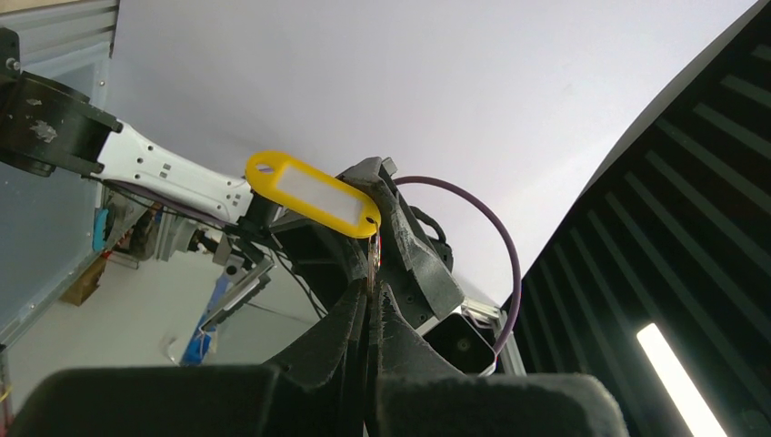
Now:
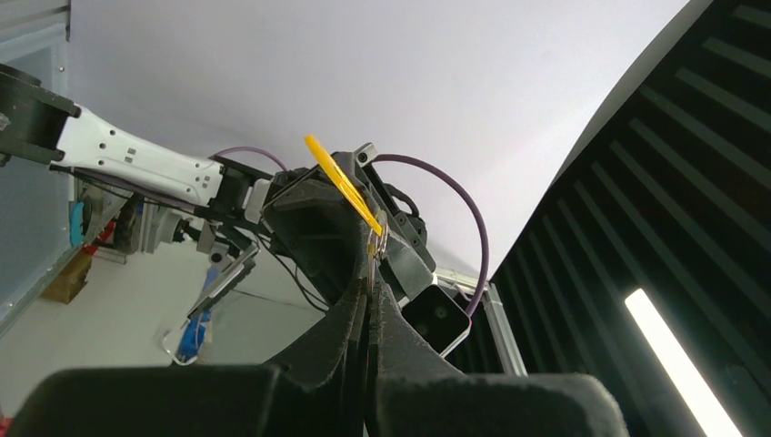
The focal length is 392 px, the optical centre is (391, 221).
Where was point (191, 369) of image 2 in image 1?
on the gripper
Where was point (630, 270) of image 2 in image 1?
[642, 302]
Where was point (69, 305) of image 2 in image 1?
[80, 307]
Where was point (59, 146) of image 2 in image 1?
[100, 159]
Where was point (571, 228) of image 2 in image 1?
[583, 257]
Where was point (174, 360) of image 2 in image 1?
[177, 366]
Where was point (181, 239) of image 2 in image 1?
[195, 249]
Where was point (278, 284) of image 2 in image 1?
[291, 300]
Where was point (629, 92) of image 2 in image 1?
[646, 124]
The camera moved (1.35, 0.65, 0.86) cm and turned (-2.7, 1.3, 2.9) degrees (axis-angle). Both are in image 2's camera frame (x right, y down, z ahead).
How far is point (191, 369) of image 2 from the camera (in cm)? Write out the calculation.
Same point in image 1: it moves with the camera, so can't triangulate
Depth ≈ 3.2 cm
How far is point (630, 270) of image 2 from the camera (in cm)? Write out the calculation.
Same point in image 1: (642, 302)
Lens distortion: small
With the camera's turn undone = (642, 302) rotated by (2.7, -1.3, -2.9) degrees = (631, 270)
Parallax in x = 631 - 630 = 1 px, too small to triangulate
Depth ≈ 204.5 cm
